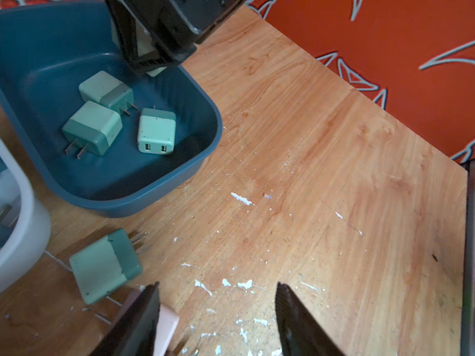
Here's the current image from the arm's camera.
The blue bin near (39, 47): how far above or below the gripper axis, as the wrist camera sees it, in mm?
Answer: up: 107 millimetres
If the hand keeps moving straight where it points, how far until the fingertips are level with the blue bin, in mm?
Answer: 226 millimetres
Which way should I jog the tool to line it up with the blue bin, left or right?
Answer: left
